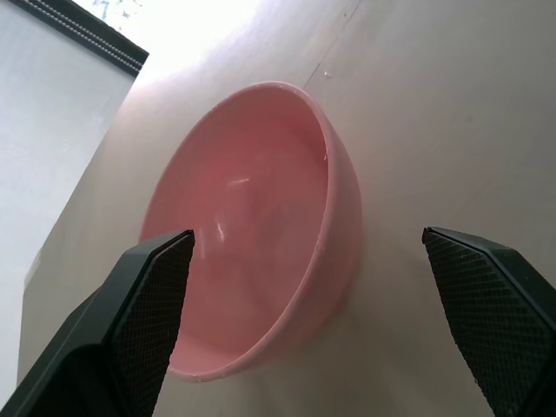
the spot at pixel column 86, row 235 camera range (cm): 47.2
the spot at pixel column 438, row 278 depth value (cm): 9.6
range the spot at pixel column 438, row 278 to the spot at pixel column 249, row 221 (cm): 12.7
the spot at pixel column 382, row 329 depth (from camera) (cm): 13.6
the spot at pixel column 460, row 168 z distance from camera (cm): 14.0
